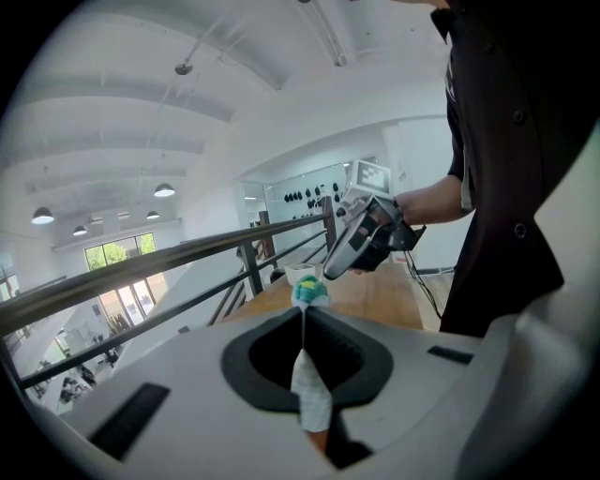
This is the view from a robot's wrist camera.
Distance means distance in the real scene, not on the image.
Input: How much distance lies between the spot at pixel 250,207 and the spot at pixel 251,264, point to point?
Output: Roughly 3.79 metres.
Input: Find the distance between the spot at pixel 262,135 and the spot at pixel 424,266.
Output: Roughly 3.61 metres.
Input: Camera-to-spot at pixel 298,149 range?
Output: Roughly 2.18 metres.
